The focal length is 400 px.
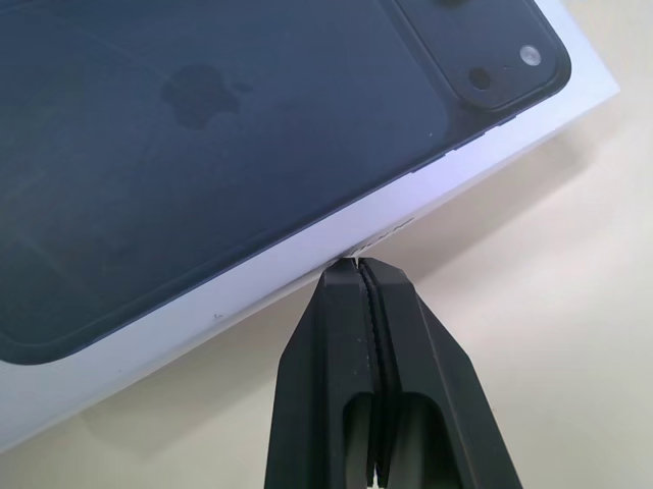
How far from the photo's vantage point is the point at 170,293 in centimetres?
8.5

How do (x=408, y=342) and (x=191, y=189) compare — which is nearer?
(x=408, y=342)

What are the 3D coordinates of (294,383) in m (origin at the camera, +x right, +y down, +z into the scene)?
(-0.004, 0.022, 0.063)

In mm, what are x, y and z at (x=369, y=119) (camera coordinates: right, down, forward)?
(12, -31, 99)

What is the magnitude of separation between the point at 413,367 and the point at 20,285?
0.08m

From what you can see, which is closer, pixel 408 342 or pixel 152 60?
pixel 408 342

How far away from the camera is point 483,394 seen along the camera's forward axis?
2.43 inches

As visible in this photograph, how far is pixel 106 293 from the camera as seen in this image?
0.08 m

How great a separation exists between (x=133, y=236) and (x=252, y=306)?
0.098 feet

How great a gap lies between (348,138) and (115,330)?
6.7 cm

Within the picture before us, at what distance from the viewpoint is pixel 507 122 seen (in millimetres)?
104

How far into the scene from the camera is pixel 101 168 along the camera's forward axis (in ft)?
0.29

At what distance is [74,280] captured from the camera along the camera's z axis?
83 mm

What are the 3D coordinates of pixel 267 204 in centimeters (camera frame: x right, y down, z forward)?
(-1.2, -0.9, 9.2)

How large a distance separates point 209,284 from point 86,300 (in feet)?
0.08

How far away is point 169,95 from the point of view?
93 mm

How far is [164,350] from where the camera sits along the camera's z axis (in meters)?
0.08

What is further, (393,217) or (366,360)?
(393,217)

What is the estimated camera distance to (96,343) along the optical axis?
0.08 metres

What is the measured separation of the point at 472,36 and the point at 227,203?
81mm

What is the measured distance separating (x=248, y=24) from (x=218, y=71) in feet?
0.05
